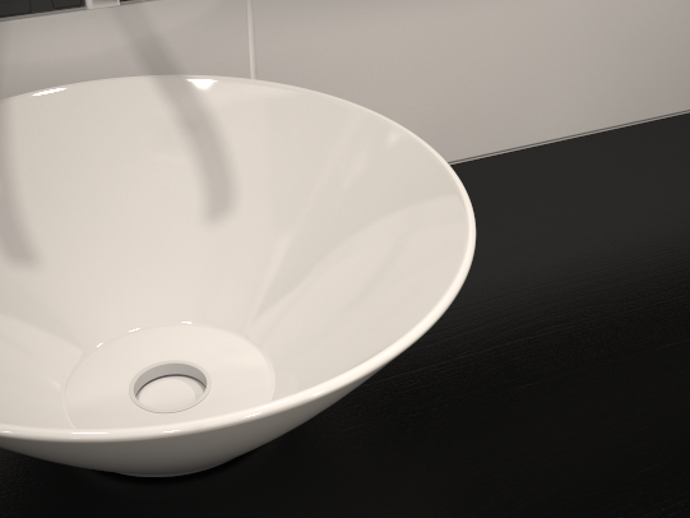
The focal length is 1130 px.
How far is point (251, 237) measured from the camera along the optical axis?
117 cm

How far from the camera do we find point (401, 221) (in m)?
1.07

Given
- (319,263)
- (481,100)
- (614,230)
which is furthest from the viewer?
(481,100)

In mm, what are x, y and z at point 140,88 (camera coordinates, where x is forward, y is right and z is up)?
(1205, -212, 178)

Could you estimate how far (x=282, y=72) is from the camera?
4.35 feet

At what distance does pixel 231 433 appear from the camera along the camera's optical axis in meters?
0.79

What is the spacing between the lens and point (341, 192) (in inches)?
44.8

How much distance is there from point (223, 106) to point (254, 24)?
5.2 inches

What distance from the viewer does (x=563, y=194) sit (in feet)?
4.70

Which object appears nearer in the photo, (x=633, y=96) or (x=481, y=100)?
(x=481, y=100)

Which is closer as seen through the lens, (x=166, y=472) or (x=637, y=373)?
(x=166, y=472)

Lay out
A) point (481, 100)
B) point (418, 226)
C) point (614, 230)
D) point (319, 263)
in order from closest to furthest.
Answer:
1. point (418, 226)
2. point (319, 263)
3. point (614, 230)
4. point (481, 100)

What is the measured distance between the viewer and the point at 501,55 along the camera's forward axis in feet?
4.73

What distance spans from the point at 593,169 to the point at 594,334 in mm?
365

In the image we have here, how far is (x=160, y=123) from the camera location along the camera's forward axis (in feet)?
3.95

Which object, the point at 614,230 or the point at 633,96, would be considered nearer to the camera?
the point at 614,230

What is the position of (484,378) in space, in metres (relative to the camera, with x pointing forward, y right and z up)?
(1.13, 0.14, -0.12)

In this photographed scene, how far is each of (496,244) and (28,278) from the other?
534 millimetres

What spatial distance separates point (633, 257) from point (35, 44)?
2.31 feet

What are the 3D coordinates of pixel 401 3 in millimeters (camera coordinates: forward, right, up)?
(1343, 67, 303)

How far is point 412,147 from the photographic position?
3.60 feet

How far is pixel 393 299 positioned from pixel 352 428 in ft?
0.50

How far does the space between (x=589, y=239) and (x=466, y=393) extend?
1.09 ft
